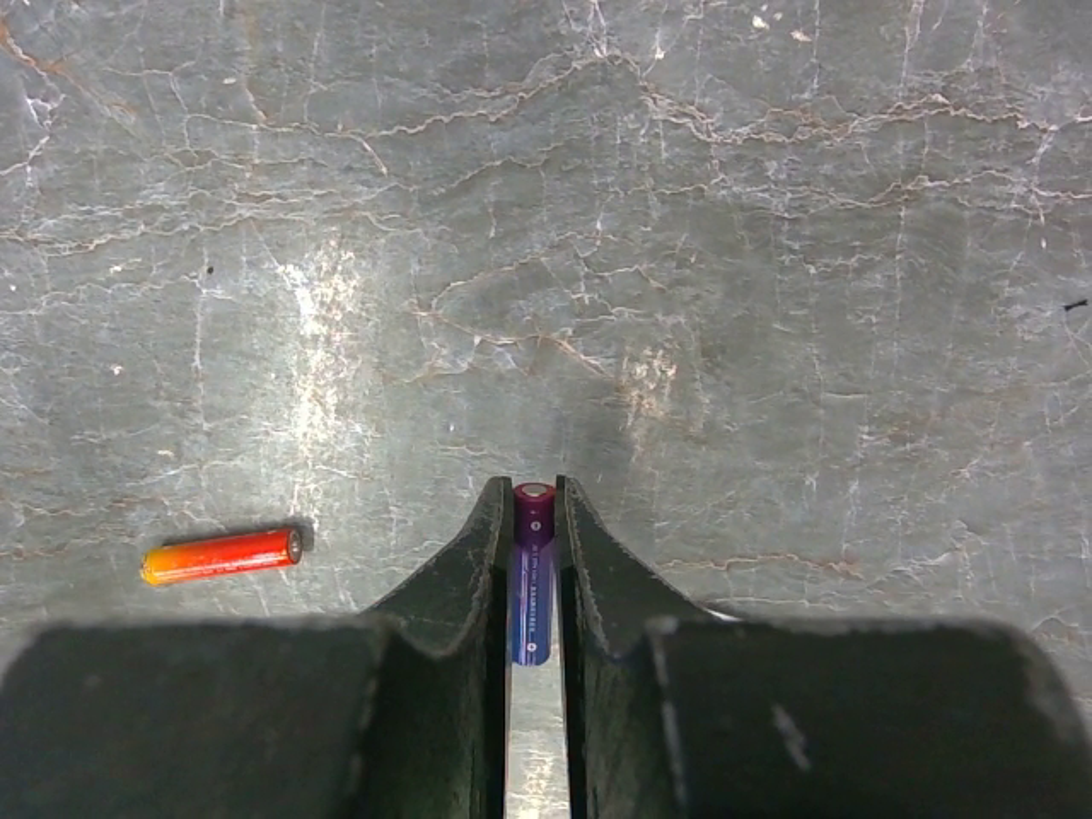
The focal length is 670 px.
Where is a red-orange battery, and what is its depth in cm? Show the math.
Position in the image: (267, 550)
Edge pixels: (143, 568), (301, 545)
Span in the image = sqrt((301 - 143)^2 + (568 - 545)^2) = 160 px
Actual span ≈ 4.4 cm
Distance = focal length * actual span / span in the image = 670 * 4.4 / 160 = 18.4 cm
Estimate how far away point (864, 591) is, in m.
0.19
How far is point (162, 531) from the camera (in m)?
0.19
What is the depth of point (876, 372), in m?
0.18
